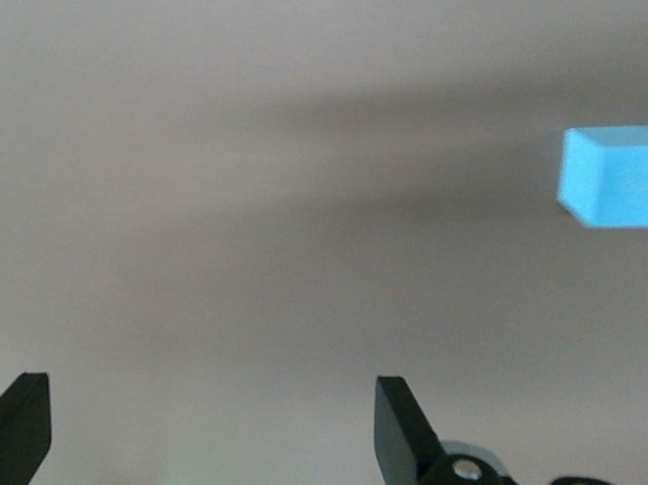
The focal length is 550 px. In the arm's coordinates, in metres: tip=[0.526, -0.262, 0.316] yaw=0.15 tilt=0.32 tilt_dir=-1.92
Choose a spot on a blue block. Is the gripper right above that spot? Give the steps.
Blue block: at (625, 175)
Going straight down, the gripper lands at: (294, 117)
Error right in the picture ≈ 0.237 m
Error up in the picture ≈ -0.024 m
Picture right, in the arm's axes = (cos(yaw), sin(yaw)) = (cos(0.15), sin(0.15)) = (0.989, 0.149)
Picture up, in the arm's axes = (-sin(yaw), cos(yaw)) = (-0.149, 0.989)
Move = error right * picture right + error up * picture up = 0.237 * (0.989, 0.149) + (-0.024) * (-0.149, 0.989) = (0.238, 0.012) m
New position = tip + move = (0.526, -0.262) + (0.238, 0.012) = (0.764, -0.250) m
Length of the move = sqrt(0.238^2 + 0.012^2) = 0.238 m
Lined up (within 0.02 m)? 0.238 >= 0.02, so no
